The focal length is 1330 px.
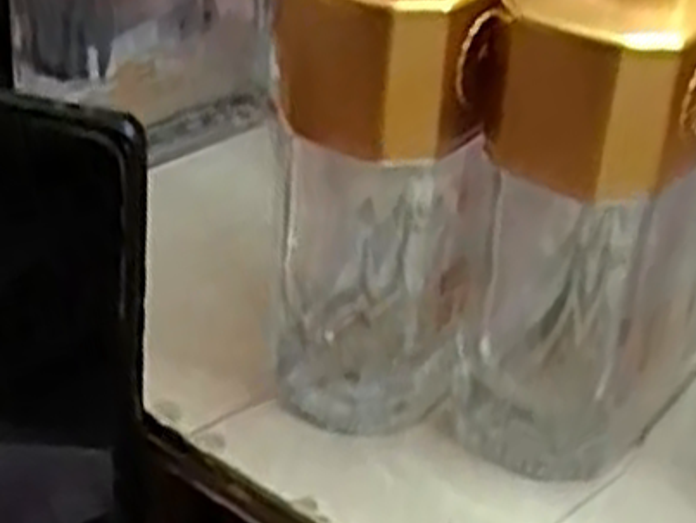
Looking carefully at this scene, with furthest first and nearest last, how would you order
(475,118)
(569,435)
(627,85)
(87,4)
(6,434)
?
(6,434) → (87,4) → (569,435) → (475,118) → (627,85)

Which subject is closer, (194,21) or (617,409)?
(617,409)

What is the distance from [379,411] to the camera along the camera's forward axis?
40.3 centimetres

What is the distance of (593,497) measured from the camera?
380 mm

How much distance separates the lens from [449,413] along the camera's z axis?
41.2 centimetres

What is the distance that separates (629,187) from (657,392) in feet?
0.322

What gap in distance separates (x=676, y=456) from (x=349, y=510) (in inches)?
3.99

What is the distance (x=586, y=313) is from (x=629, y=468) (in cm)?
4.7

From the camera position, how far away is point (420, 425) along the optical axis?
404mm

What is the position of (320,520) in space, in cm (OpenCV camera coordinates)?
(-0.8, 7.0, 36.8)

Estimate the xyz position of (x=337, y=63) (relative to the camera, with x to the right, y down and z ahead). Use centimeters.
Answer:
(-0.3, -5.2, 34.5)

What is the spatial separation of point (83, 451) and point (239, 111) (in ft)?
0.568

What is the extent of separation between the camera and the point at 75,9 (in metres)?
0.511

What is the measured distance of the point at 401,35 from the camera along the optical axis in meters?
0.332

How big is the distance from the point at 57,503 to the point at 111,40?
0.199 m

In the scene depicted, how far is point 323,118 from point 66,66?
22.5 cm

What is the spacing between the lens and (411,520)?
0.370 metres

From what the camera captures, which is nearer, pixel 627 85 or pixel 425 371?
pixel 627 85

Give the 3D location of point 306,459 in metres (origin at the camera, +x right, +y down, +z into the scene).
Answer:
(-0.012, 0.058, 0.394)

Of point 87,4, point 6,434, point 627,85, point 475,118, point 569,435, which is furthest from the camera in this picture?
point 6,434

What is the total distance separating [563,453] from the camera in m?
0.399

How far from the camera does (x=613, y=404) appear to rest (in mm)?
391

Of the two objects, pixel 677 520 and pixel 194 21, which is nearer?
pixel 677 520
